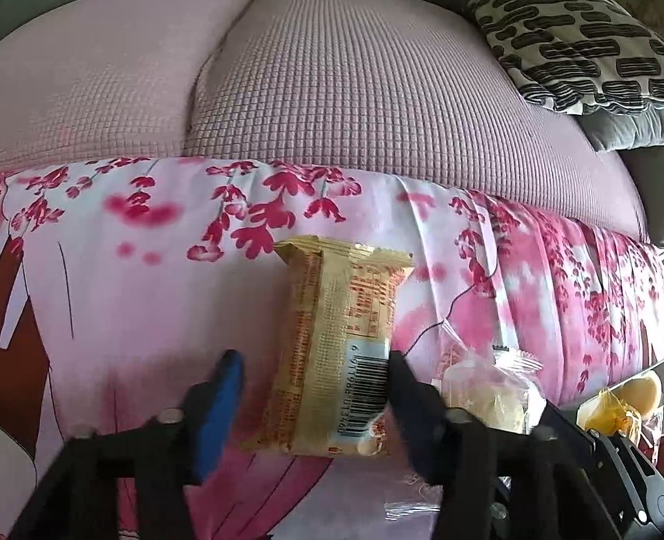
Q1. What's farther from the viewpoint: the pink-covered sofa located at 311,82 or the yellow-orange snack packet located at 337,350?
A1. The pink-covered sofa

Q2. What's farther from the viewpoint: the spot at 290,195 or the pink flowered cloth located at 120,295?
A2. The spot at 290,195

Q3. What's farther from the viewpoint: the spot at 517,255 or the spot at 130,439?
A3. The spot at 517,255

Q4. What's farther from the viewpoint: the spot at 325,312 or the spot at 319,18?
A4. The spot at 319,18

Q5. From the camera, how far is the spot at 326,282? [cm]
A5. About 12 centimeters

